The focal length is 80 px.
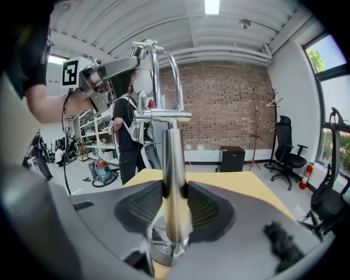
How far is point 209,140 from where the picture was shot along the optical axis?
5.960 feet

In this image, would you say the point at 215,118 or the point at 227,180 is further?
the point at 215,118

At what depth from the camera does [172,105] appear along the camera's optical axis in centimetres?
187.1

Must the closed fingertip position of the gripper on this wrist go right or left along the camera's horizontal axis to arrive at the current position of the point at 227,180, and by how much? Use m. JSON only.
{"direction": "right", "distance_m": 0.235}

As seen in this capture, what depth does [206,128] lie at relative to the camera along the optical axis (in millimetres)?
1793

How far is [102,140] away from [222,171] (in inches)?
138.90

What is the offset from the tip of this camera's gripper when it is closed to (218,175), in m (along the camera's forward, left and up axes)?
(0.254, -0.210, -0.115)

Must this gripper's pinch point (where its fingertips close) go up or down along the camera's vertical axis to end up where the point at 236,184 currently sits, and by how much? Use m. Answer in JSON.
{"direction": "down", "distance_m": 0.128}

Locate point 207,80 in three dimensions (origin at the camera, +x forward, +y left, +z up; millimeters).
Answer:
(1570, -700, 1379)

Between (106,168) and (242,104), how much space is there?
3389 millimetres

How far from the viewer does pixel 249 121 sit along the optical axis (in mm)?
1493

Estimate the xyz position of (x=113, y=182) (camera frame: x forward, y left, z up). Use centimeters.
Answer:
(139.8, 135.7, -88.7)

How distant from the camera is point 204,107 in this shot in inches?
67.43

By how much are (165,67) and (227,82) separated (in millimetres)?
1590

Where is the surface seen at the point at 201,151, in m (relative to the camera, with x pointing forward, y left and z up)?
(1.906, -0.601, -0.244)

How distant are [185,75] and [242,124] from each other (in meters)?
1.766

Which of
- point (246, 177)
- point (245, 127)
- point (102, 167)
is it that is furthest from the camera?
point (245, 127)

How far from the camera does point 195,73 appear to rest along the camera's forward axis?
5.246ft

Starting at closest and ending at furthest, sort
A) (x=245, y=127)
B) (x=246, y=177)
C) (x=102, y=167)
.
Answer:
(x=246, y=177)
(x=102, y=167)
(x=245, y=127)

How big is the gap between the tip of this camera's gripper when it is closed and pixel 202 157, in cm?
195.9

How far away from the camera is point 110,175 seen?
1486 mm

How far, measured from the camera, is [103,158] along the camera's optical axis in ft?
6.861

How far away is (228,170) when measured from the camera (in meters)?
1.361

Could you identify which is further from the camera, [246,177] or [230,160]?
[230,160]

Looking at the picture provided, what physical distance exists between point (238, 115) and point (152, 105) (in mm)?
1802

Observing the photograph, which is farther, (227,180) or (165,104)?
(165,104)

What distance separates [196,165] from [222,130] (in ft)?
3.426
